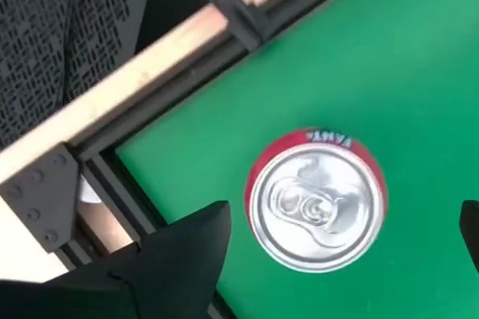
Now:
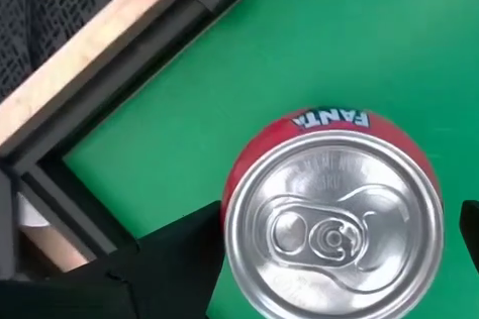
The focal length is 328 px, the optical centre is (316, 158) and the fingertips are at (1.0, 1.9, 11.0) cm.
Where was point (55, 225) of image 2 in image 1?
[105, 203]
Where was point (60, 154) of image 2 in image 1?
[114, 147]
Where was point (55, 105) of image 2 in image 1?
[119, 110]
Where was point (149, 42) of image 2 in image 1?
[199, 69]
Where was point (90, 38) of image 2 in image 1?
[152, 60]
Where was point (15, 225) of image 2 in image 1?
[76, 201]
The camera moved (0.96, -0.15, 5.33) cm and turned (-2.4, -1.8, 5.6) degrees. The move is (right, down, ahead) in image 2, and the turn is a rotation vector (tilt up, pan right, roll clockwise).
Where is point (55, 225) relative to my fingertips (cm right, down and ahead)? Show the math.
In image 1: (105, 203)
Lens distortion: small
With the camera's turn undone = (105, 203) rotated by (2.4, 1.8, -5.6) degrees = (125, 208)
Disparity in x = 125 - 55 = 70 px
Pixels from centre = 125 - 316 = -191 px
Depth = (focal length * move right - pixels from centre * move ahead) / disparity = (328 * 0.96 - (-191) * 5.33) / 70 = (314.88 - (-1018.03)) / 70 = 1332.91 / 70 = 19.0 cm
Right of the camera: about -15.3 cm
Down from the camera: about 4.0 cm
Offset = (right, down, depth) - fingertips = (-15.3, 4.0, 19.0) - (1.0, 1.9, 11.0) = (-16.3, 2.1, 8.0) cm
Between the fingers? no
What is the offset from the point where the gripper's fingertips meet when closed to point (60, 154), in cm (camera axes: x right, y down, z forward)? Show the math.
In image 1: (114, 147)
Lens distortion: small
With the camera's turn undone = (114, 147) rotated by (2.4, 1.8, -5.6) degrees = (127, 153)
Disparity in x = 127 - 60 = 67 px
Pixels from centre = 127 - 316 = -189 px
Depth = (focal length * move right - pixels from centre * move ahead) / disparity = (328 * 0.96 - (-189) * 5.33) / 67 = (314.88 - (-1007.37)) / 67 = 1322.25 / 67 = 19.7 cm
Right of the camera: about -15.6 cm
Down from the camera: about -0.2 cm
Offset = (right, down, depth) - fingertips = (-15.6, -0.2, 19.7) - (1.0, 1.9, 11.0) = (-16.6, -2.1, 8.7) cm
Between the fingers? no
